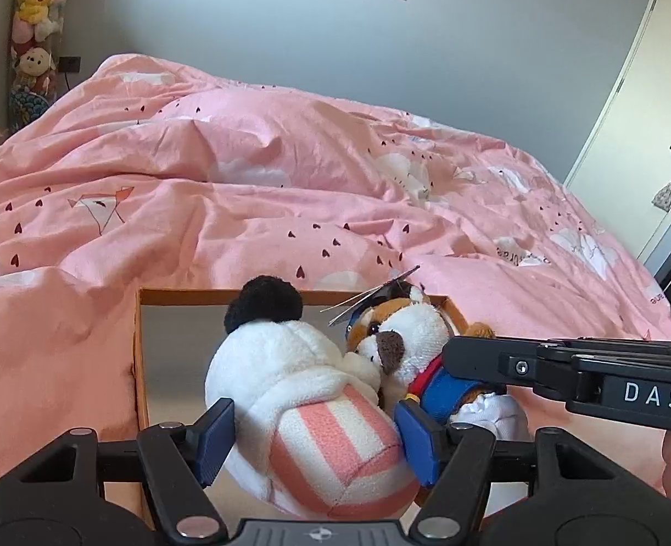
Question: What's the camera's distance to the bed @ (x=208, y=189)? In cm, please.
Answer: 60.2 centimetres

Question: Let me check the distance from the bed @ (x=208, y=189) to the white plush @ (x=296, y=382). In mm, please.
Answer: 525 millimetres

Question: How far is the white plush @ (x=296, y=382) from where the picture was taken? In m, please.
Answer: 0.137 metres

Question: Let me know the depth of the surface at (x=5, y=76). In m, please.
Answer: 1.295 metres

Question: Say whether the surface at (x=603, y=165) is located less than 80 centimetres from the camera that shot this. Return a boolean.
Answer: False

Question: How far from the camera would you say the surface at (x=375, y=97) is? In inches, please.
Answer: 78.2 inches

